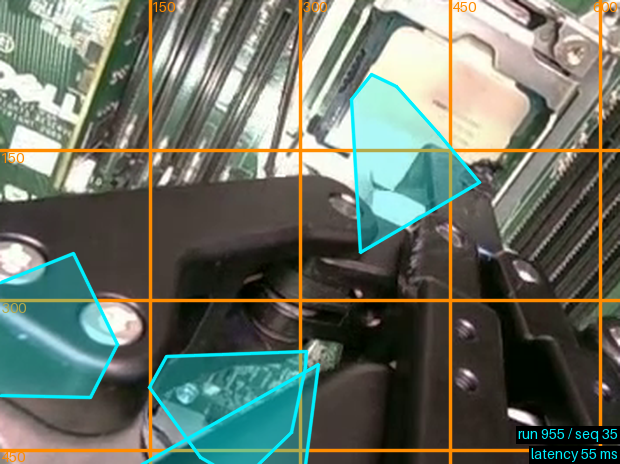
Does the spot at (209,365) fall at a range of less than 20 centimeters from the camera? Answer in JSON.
{"answer": true}

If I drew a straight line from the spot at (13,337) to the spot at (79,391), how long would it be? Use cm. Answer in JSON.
{"answer_cm": 0.8}

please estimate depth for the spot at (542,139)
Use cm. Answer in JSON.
{"answer_cm": 19.0}

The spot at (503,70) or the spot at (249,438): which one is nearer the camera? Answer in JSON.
{"answer": "spot at (249,438)"}

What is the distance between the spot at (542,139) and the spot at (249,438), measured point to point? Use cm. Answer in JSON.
{"answer_cm": 14.7}

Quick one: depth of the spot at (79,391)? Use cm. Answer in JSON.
{"answer_cm": 6.7}

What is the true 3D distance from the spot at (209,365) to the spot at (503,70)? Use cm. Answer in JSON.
{"answer_cm": 11.8}

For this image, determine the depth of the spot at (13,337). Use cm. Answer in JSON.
{"answer_cm": 6.7}

